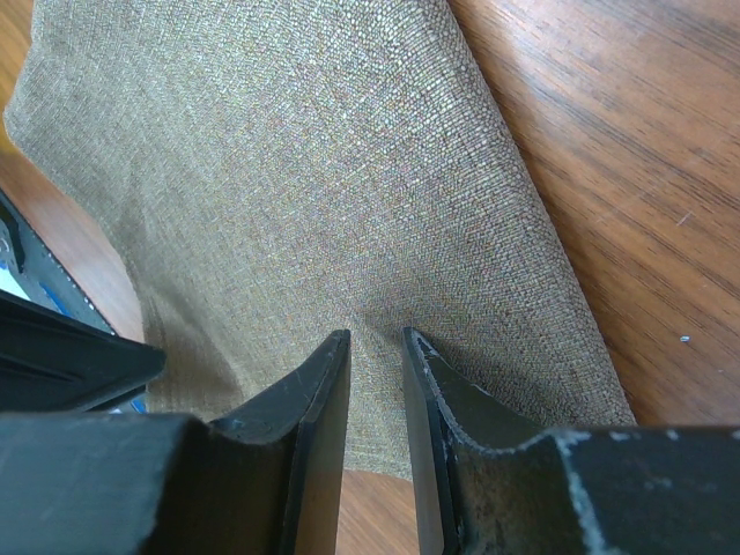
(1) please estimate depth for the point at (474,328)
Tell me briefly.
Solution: The camera sees the point at (474,328) at a depth of 129 millimetres.
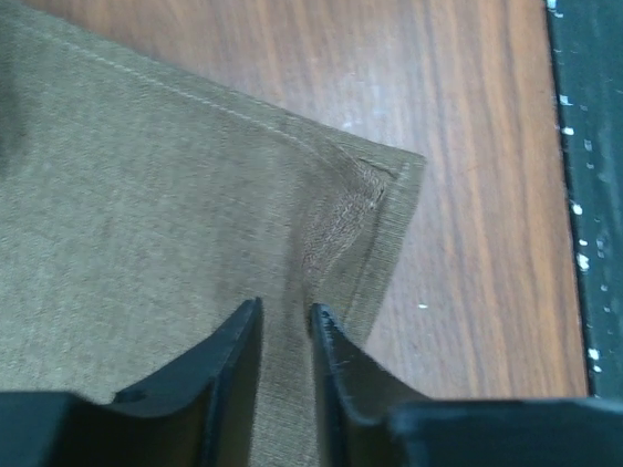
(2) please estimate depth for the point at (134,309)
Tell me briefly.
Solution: The camera sees the point at (134,309) at a depth of 175 millimetres.
